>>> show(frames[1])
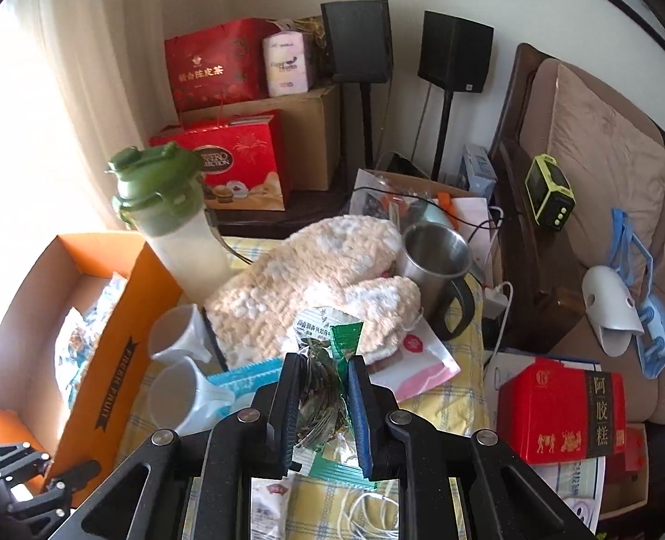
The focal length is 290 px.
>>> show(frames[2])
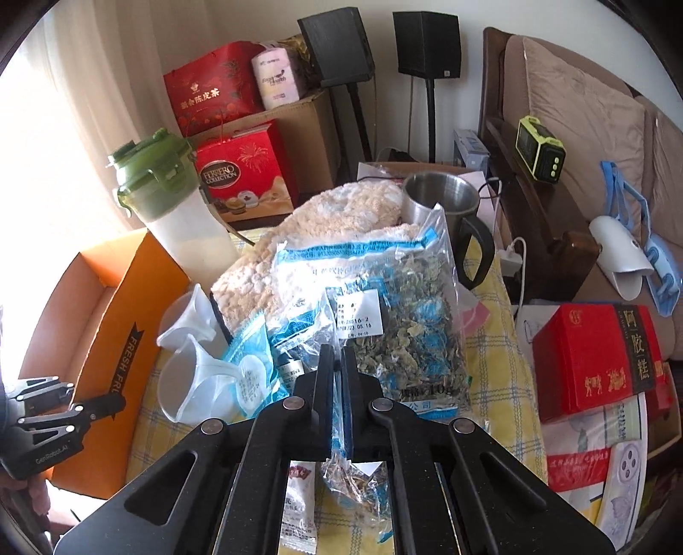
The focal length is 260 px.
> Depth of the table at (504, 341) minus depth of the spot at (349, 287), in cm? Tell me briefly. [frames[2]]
Close to 3.9 cm.
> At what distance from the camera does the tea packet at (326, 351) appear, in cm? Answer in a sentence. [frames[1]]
I'd say 12.4 cm.
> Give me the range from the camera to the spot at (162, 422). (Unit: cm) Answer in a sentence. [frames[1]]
The camera is 17.7 cm from the spot at (162, 422).
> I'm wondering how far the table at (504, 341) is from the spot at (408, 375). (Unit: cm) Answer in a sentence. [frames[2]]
I'd say 11.3 cm.
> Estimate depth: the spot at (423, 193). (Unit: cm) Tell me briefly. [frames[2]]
Maybe 22.4 cm.
